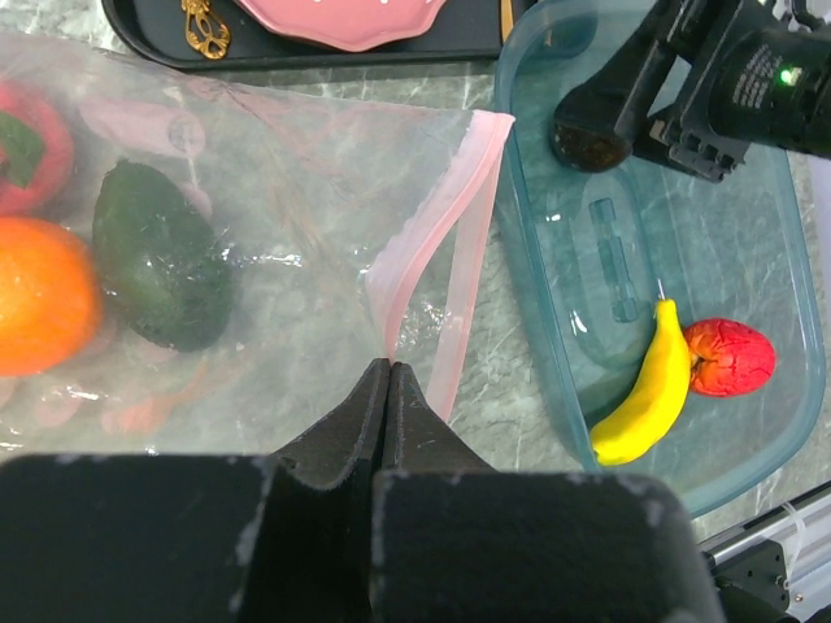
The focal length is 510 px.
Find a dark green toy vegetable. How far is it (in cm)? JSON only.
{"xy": [162, 273], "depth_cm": 29.0}
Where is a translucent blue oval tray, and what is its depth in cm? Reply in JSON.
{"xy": [747, 234], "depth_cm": 48.8}
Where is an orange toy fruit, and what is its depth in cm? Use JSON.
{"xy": [39, 292], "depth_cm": 23.7}
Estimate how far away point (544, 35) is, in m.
0.31
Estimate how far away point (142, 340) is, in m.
0.29
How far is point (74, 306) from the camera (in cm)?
25.1
